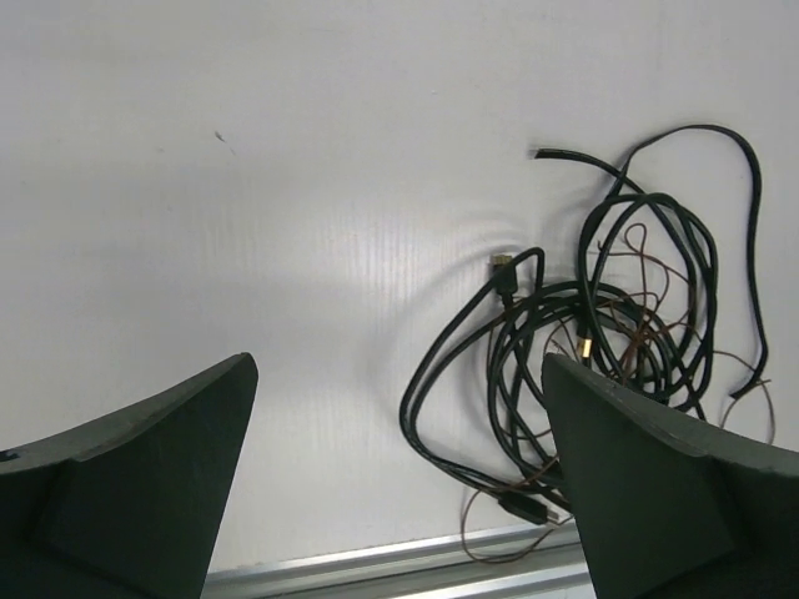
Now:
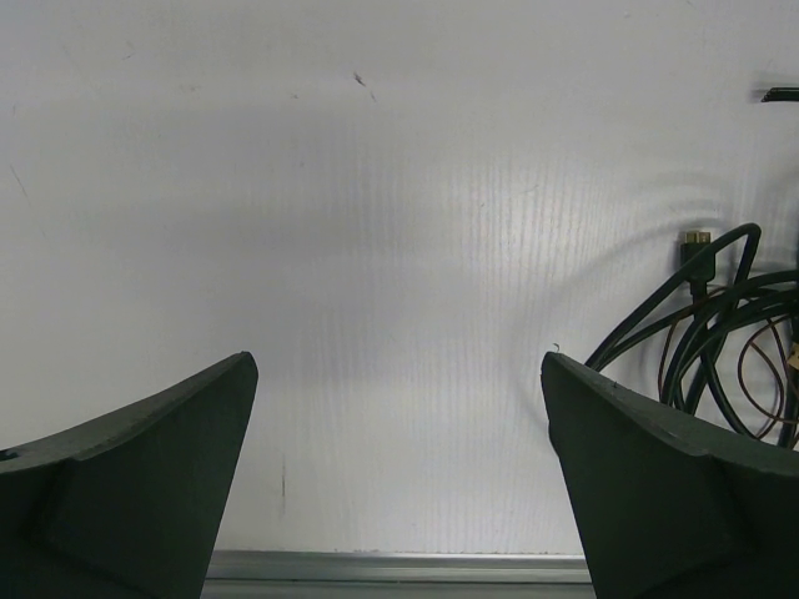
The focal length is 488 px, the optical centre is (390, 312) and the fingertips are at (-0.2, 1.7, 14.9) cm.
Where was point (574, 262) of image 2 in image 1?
[412, 284]
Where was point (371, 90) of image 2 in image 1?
[230, 145]
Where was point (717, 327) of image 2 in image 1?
[522, 328]
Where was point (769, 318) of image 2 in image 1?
[560, 319]
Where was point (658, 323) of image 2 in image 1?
[481, 330]
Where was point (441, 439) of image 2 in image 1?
[313, 447]
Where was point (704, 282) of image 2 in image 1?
[511, 294]
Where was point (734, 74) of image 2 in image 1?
[515, 138]
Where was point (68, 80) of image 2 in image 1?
out of view
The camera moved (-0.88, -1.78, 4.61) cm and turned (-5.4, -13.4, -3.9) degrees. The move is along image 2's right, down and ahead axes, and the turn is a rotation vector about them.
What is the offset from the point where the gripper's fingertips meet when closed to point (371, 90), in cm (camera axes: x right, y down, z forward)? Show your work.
Match in image 1: (230, 145)
Lens distortion: small, but the shift is too small to rely on once the turn is undone
Depth by eye ≈ 24.3 cm
Right of the camera ≈ -0.9 cm
Down from the camera ≈ -11.2 cm
From the fingertips = (right, down, depth) - fingertips = (-0.9, -11.2, 24.3) - (-0.2, 1.7, 14.9) = (-0.7, -12.9, 9.4) cm
Between the fingers? no
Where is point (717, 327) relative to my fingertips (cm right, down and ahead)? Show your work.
Match in image 1: (522, 328)
Lens distortion: too large to triangulate
Depth by eye ≈ 24.7 cm
Right of the camera ≈ 17.0 cm
Down from the camera ≈ 0.7 cm
From the fingertips = (right, down, depth) - fingertips = (17.0, 0.7, 24.7) - (-0.2, 1.7, 14.9) = (17.2, -1.0, 9.8) cm
Between the fingers? no
